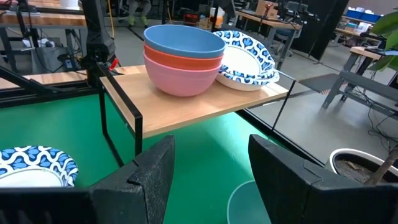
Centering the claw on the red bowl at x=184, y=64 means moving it 3.3 centimeters to the left and 1.1 centimeters up.
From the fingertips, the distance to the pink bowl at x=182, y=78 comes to 24.2 centimeters.
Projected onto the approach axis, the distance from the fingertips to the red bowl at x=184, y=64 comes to 23.2 centimeters.
